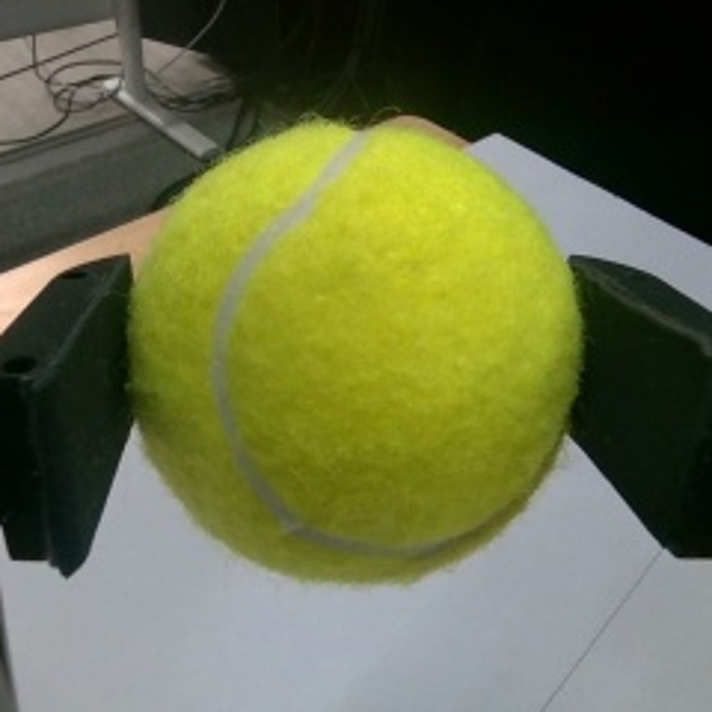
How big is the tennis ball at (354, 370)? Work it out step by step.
Physical span: about 6.6 cm
Endpoints: (354, 132), (354, 579)
Span in the image = 579 - 132 = 447 px
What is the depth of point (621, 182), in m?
1.206
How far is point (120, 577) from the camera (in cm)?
27.5
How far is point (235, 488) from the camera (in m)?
0.093
